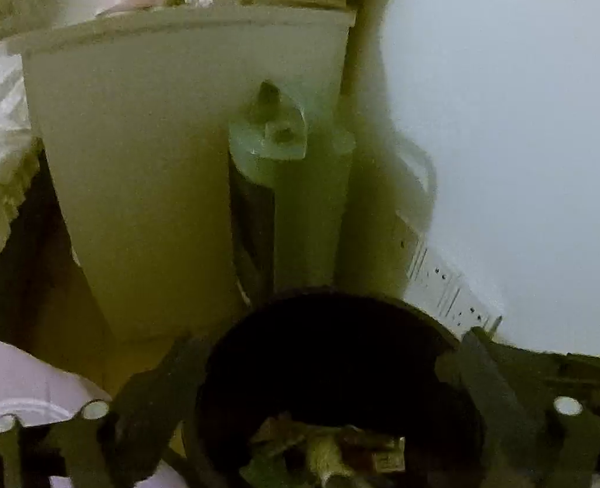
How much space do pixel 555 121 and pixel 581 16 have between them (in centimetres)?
13.2

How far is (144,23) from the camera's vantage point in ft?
1.501

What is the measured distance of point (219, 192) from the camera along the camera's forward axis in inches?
28.05

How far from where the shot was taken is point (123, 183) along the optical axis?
619 millimetres

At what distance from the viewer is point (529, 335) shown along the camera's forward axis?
0.394 meters

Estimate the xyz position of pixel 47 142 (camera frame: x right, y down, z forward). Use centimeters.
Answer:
(-45.5, -17.6, 50.8)

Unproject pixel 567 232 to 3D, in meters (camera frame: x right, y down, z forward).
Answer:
(0.303, -0.013, 0.328)

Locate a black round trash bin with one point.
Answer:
(223,434)

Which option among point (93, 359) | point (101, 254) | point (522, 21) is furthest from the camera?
point (93, 359)

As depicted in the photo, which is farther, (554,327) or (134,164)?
(134,164)

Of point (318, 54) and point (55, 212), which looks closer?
point (318, 54)

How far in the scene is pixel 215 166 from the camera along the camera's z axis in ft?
2.204

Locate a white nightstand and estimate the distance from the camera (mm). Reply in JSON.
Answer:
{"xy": [176, 130], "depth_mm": 599}

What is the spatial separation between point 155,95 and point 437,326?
556mm

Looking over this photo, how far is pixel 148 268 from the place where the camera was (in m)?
0.758

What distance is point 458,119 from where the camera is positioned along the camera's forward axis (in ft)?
1.501

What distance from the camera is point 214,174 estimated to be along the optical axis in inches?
26.84

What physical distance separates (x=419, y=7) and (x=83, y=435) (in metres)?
0.631

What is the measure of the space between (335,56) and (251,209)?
0.343 meters
